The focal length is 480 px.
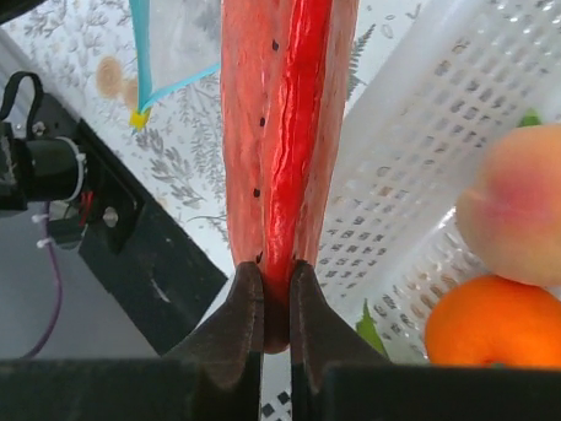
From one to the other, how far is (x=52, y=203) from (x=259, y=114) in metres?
0.43

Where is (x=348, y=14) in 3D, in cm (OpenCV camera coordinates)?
(1.8, -5.2, 12.8)

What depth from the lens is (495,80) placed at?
0.21 meters

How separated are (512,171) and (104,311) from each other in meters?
0.42

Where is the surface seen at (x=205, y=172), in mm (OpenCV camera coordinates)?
(-61, -31, 394)

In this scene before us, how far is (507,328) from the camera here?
0.21m

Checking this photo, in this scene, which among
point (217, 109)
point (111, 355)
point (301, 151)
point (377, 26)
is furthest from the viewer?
point (111, 355)

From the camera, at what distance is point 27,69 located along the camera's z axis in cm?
54.1

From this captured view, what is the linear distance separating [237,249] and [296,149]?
0.04 meters

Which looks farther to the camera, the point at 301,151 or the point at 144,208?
the point at 144,208

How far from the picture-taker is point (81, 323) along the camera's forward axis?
52.2 centimetres

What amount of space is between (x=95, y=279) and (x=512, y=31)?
1.455 feet

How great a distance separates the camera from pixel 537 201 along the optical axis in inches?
7.25

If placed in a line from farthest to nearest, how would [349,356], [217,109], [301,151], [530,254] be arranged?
[217,109]
[530,254]
[301,151]
[349,356]

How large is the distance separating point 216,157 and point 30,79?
268 millimetres

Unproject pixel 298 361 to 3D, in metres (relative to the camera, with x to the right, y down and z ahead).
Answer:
(0.003, 0.024, 0.076)

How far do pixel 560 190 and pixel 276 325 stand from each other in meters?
0.12

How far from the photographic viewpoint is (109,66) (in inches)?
17.92

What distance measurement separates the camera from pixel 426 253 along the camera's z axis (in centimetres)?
28.8

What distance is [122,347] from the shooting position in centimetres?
48.3

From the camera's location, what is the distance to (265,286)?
0.13 meters

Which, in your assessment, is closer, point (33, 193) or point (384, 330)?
point (384, 330)

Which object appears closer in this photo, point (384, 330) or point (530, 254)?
point (530, 254)
